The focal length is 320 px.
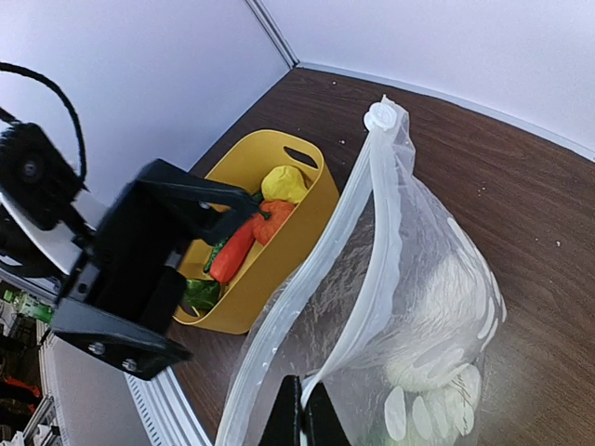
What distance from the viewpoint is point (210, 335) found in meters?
0.495

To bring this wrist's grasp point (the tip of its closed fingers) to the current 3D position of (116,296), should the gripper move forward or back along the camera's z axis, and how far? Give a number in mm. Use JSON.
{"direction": "forward", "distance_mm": 63}

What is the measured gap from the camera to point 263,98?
808 mm

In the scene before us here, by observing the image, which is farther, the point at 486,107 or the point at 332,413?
the point at 486,107

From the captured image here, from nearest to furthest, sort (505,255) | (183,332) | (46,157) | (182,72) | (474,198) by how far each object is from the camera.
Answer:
(46,157) → (505,255) → (474,198) → (183,332) → (182,72)

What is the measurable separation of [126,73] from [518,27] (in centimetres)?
79.2

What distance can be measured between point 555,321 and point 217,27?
36.19 inches

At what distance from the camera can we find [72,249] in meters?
0.149

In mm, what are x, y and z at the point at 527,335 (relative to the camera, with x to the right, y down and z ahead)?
(264, 134, 287)

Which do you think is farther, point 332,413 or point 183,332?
point 183,332

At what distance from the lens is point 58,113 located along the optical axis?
1.829ft

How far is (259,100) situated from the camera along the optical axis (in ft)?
2.661

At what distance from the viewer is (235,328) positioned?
1.402ft

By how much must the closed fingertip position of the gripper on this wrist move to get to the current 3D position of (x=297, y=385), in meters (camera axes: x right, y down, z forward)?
(-0.003, -0.007, -0.009)

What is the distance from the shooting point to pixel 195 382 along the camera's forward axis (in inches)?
18.12

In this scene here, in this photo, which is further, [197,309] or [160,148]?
[160,148]

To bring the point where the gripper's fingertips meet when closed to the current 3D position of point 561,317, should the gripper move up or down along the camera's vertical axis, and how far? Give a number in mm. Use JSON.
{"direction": "down", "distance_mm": 60}

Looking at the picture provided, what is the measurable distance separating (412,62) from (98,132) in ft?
2.392

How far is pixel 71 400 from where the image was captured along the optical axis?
57.9cm

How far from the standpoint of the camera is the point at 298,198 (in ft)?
1.692

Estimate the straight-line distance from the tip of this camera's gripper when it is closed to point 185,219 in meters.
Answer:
0.131

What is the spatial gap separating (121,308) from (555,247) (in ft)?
1.506

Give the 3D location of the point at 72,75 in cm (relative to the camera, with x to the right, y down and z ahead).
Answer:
(-52.8, -33.5, 54.0)

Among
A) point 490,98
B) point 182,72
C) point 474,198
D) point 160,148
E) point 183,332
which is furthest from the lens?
point 160,148

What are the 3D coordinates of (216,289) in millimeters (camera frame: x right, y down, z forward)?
(-142, 113, 501)

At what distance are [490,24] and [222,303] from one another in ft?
1.763

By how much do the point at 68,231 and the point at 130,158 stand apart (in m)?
0.685
